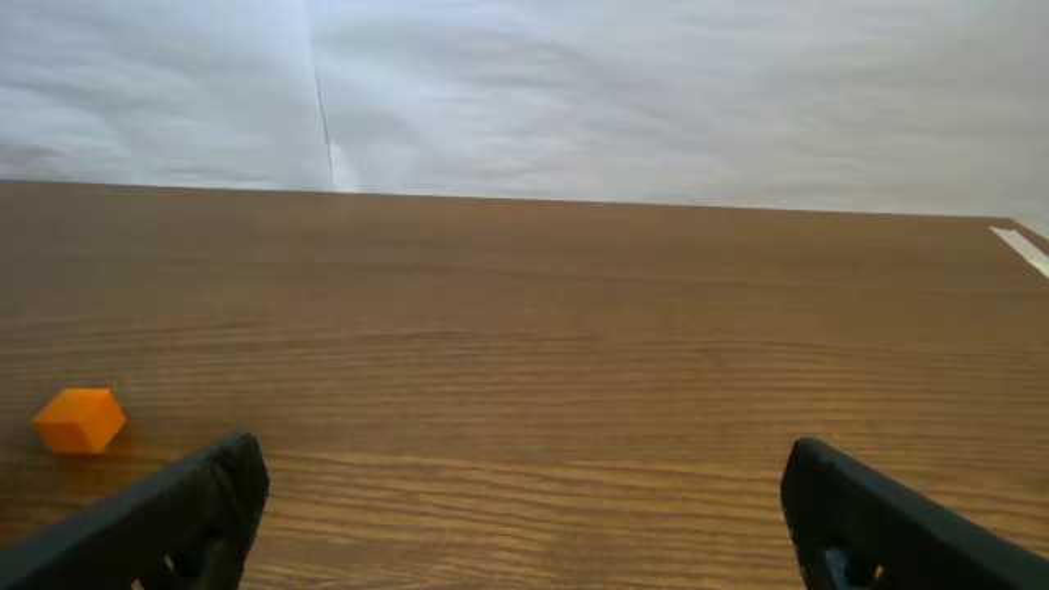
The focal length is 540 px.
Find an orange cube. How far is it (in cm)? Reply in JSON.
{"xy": [79, 420], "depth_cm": 28.9}
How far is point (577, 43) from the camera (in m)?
0.530
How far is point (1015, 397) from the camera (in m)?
0.371
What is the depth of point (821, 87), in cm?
54.7
